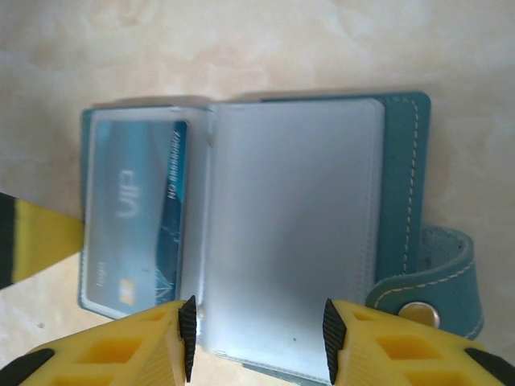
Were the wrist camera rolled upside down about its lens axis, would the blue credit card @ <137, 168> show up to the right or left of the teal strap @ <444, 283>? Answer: right
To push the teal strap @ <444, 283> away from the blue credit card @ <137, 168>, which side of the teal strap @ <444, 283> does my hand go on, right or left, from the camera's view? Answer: left
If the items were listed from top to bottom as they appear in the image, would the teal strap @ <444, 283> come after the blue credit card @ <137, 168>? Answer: yes
